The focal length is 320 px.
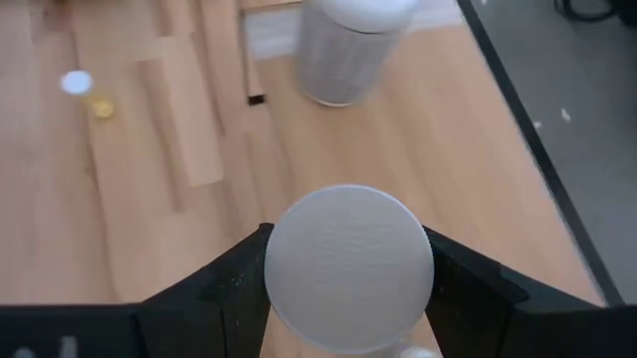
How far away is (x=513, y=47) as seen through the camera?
1.573 m

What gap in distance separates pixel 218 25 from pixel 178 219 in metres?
0.262

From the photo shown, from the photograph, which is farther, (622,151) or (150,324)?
(622,151)

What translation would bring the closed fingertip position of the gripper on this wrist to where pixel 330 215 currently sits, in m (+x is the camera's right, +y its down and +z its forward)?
(-0.007, -0.009, -0.023)

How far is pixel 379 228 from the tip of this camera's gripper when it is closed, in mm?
25

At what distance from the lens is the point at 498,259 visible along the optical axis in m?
0.238

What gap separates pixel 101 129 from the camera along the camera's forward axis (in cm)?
37.0

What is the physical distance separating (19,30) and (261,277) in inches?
19.87

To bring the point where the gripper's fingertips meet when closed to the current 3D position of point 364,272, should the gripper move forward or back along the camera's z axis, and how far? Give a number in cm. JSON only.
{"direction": "back", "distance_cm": 2.5}

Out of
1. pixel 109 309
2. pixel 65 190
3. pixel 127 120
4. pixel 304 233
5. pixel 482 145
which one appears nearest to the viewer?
pixel 109 309

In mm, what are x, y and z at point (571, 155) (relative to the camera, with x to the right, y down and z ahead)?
(1160, -112, 1453)

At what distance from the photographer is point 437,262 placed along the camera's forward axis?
85mm

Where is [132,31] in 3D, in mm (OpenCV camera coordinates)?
(-235, -191, 409)

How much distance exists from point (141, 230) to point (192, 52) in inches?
9.08

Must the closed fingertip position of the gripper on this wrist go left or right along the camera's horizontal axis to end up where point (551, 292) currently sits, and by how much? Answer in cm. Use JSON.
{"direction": "right", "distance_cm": 3.5}

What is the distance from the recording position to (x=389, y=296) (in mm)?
83

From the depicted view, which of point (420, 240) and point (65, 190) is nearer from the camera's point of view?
point (420, 240)

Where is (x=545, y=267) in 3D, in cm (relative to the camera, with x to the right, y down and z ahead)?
(17.3, 6.6, 24.2)

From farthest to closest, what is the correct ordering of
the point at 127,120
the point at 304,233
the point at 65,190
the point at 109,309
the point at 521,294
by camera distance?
the point at 127,120
the point at 65,190
the point at 304,233
the point at 521,294
the point at 109,309

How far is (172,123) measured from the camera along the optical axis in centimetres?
38.4

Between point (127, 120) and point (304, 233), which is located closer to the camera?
point (304, 233)

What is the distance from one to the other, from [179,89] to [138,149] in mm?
90

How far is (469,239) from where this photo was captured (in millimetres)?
240

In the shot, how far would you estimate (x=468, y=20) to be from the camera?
62.22 inches

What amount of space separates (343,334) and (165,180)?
336mm

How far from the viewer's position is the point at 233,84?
0.409 m

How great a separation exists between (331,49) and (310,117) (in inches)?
2.68
